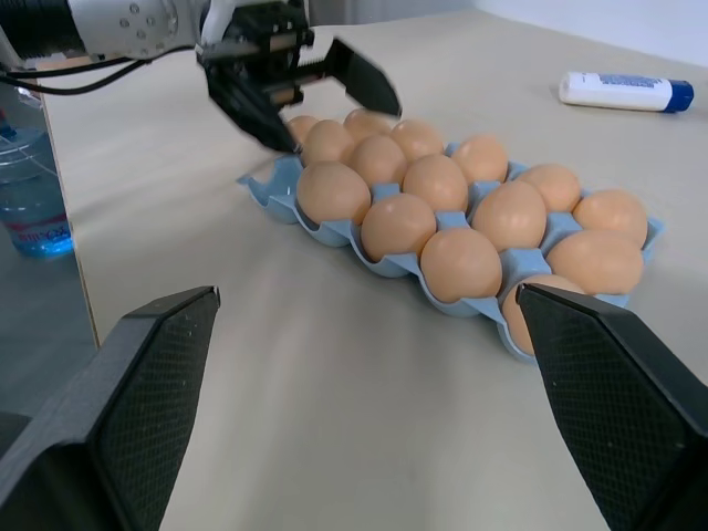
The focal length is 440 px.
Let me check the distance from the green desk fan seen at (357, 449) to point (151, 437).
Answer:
I can't see the green desk fan here.
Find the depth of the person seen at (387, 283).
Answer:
This image doesn't seem to have a person in it.
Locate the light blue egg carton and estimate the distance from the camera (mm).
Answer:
(262, 188), 317 millimeters
